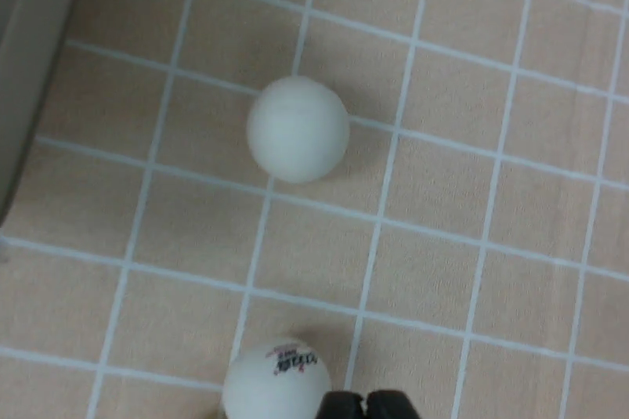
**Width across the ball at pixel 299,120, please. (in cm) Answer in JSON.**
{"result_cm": 3.8}

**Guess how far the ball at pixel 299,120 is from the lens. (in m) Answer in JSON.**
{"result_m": 0.258}

